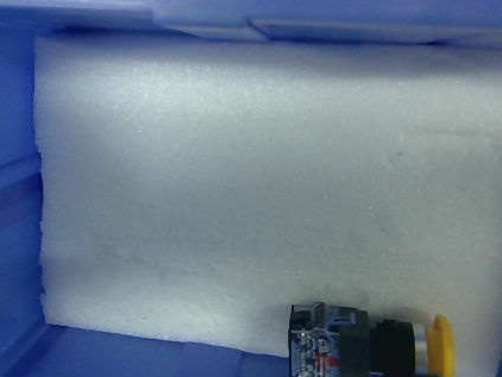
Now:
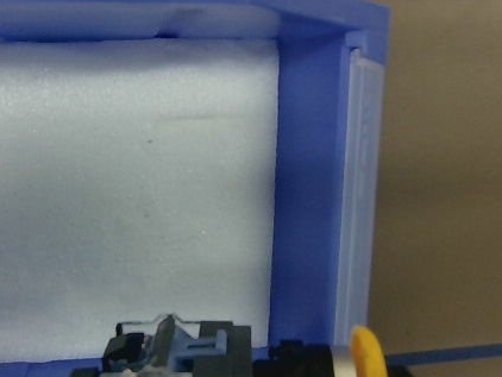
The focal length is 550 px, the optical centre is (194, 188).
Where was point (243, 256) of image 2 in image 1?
[482, 288]
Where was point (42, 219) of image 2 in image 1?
[277, 217]
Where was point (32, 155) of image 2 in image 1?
[278, 154]
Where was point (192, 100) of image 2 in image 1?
[454, 115]
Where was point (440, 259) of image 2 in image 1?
out of view
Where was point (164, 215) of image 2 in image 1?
[402, 232]
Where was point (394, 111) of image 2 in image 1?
out of view
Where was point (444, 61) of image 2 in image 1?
out of view
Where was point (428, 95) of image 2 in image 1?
out of view
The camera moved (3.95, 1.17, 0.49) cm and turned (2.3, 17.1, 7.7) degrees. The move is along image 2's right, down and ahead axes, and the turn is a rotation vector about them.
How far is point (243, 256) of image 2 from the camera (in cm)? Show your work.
Match in image 1: (482, 288)
Lens distortion: small
With the camera's turn undone = (482, 288) rotated by (-2.3, -17.1, -7.7) degrees = (309, 274)
Disparity in x = 309 - 243 = 66 px
Pixels from centre = 309 - 194 = 115 px
Depth = (focal length * move right - pixels from centre * move ahead) / disparity = (550 * 3.95 - 115 * 0.49) / 66 = (2172.5 - 56.35) / 66 = 2116.15 / 66 = 32.1 cm
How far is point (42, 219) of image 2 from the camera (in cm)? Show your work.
Match in image 1: (277, 217)
Lens distortion: small
With the camera's turn undone = (277, 217) rotated by (-2.3, -17.1, -7.7) degrees = (117, 239)
Disparity in x = 117 - 42 = 75 px
Pixels from centre = 117 - 194 = -77 px
Depth = (focal length * move right - pixels from centre * move ahead) / disparity = (550 * 3.95 - (-77) * 0.49) / 75 = (2172.5 - (-37.73)) / 75 = 2210.23 / 75 = 29.5 cm
